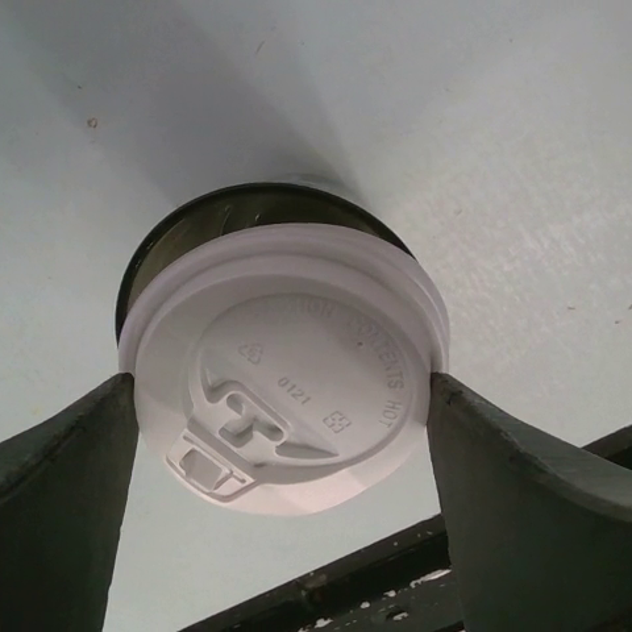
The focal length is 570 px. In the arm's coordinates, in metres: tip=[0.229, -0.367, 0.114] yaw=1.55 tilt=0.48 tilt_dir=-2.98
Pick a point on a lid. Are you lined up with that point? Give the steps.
Lid: pixel (285, 336)
Where the gripper would land: (284, 385)
Gap right in the image: about 0.001 m
Gap up in the image: about 0.015 m
Image right, in the arm's axes = (cos(yaw), sin(yaw)) = (cos(1.55), sin(1.55)) = (0.021, 1.000)
Image up, in the arm's axes = (-sin(yaw), cos(yaw)) = (-1.000, 0.021)
Move = gap right * image right + gap up * image up = 0.001 * (0.021, 1.000) + 0.015 * (-1.000, 0.021) = (-0.015, 0.001) m
Target = tip + move = (0.229, -0.367) + (-0.015, 0.001) = (0.214, -0.366) m
Distance to move = sqrt((-0.015)^2 + 0.001^2) = 0.015 m
Lined up (within 0.02 m)? 0.015 < 0.02, so yes
